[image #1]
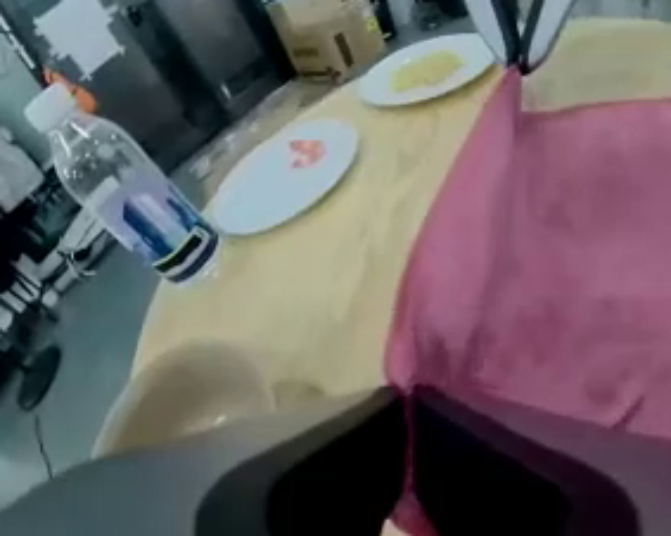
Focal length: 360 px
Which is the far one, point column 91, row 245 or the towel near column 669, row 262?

point column 91, row 245

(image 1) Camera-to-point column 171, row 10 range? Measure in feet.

7.5

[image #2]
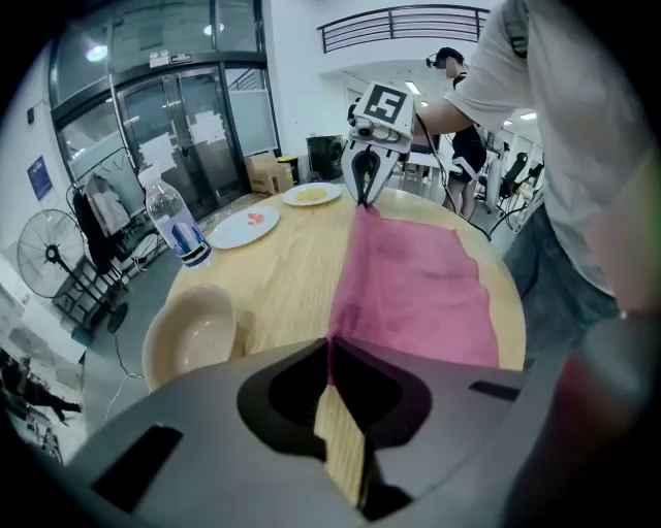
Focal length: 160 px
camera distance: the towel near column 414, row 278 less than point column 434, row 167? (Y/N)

Y

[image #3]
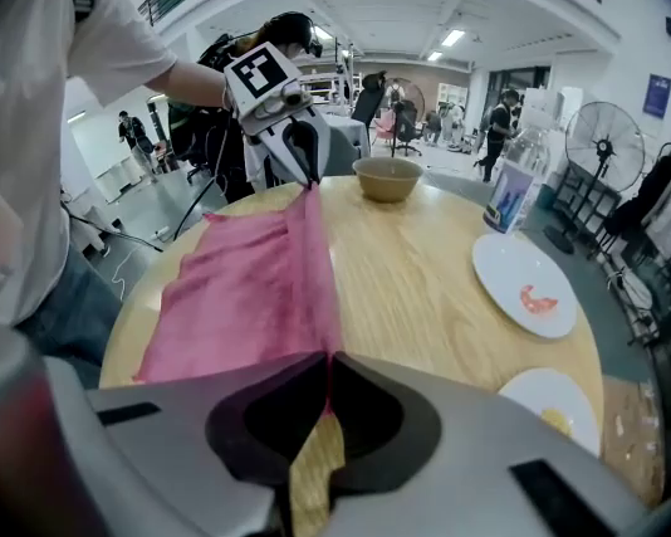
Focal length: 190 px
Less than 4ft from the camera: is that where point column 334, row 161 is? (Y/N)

Y

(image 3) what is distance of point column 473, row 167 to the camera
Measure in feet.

9.9

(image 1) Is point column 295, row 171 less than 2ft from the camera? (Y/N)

Y

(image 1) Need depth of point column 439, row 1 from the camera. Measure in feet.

7.9

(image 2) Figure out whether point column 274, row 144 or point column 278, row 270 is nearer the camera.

point column 278, row 270

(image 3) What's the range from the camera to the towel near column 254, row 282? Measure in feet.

0.6

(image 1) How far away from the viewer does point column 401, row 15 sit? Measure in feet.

8.7

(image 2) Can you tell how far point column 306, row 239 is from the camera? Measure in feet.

0.9

